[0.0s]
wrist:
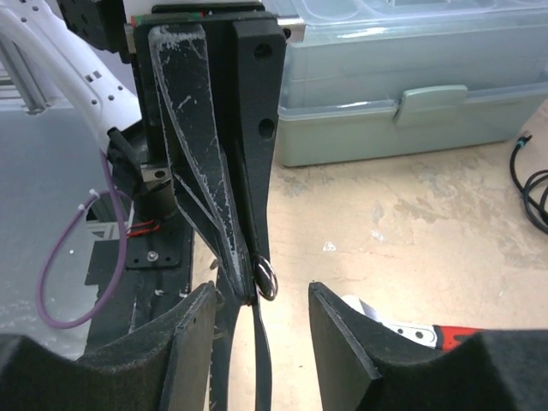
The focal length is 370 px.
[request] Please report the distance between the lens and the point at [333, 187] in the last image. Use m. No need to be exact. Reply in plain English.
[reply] Somewhere near 0.56 m.
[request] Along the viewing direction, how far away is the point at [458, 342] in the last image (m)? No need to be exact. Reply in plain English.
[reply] Somewhere near 0.40 m.
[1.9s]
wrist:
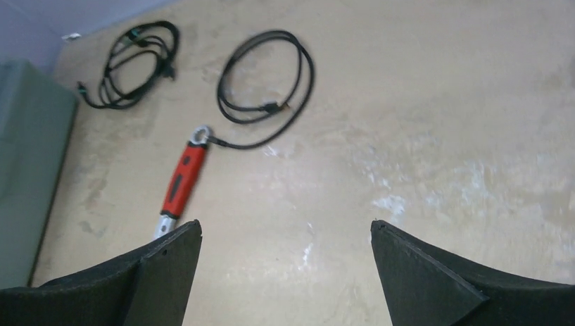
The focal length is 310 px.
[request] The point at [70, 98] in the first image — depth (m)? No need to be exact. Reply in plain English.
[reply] Estimated at 0.41 m.
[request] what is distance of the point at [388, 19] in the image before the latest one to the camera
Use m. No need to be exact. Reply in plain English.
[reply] That's 0.45 m.
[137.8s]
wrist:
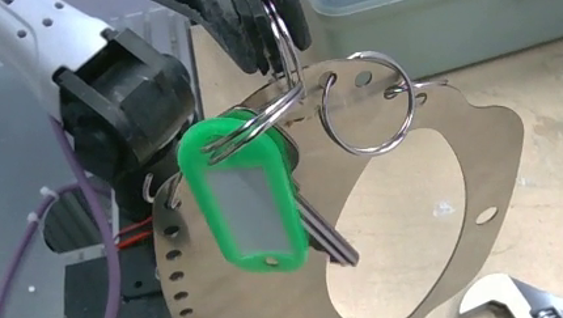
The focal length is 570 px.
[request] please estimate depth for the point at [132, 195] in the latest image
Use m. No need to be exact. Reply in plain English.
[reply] I'd say 0.46 m.
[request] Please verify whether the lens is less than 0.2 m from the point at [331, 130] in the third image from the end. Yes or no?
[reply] No.
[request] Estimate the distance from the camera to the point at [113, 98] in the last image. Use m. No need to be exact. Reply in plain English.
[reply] 0.39 m or so.
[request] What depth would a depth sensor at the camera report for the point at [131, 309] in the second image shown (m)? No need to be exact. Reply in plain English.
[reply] Roughly 0.08 m from the viewpoint.
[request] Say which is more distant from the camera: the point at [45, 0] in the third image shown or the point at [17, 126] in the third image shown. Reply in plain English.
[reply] The farther one is the point at [17, 126] in the third image shown.
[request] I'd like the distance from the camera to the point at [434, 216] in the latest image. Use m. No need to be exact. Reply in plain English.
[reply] Estimated at 0.45 m.
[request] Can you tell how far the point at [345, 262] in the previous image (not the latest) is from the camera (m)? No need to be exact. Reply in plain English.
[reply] It's roughly 0.30 m from the lens.
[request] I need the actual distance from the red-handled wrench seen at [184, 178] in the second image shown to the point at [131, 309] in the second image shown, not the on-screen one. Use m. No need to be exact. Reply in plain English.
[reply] It's about 0.35 m.
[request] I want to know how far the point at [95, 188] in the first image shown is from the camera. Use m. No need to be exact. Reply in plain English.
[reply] Roughly 0.55 m.
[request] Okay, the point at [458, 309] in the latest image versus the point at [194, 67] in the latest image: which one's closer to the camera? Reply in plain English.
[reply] Closer: the point at [458, 309] in the latest image
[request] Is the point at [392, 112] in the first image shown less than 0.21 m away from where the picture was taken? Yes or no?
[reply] No.
